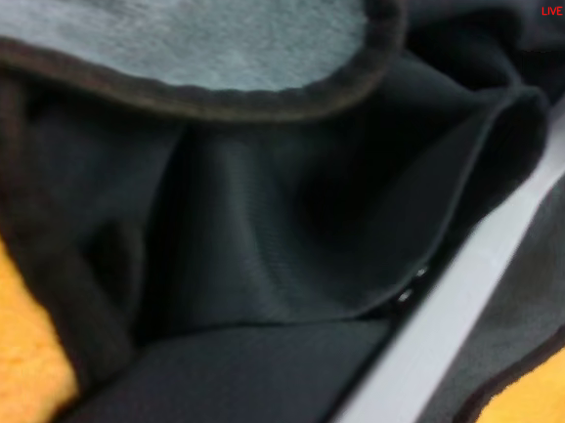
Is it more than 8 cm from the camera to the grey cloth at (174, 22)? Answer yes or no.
Yes
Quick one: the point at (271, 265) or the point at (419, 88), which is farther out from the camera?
The point at (419, 88)
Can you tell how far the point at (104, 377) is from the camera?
About 9.0 cm
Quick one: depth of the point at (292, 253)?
About 12.7 cm
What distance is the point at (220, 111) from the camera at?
About 12.2 cm
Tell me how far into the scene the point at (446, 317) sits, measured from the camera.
About 12.4 cm
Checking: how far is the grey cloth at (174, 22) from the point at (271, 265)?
About 5.6 cm
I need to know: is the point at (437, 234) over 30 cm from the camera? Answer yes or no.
No
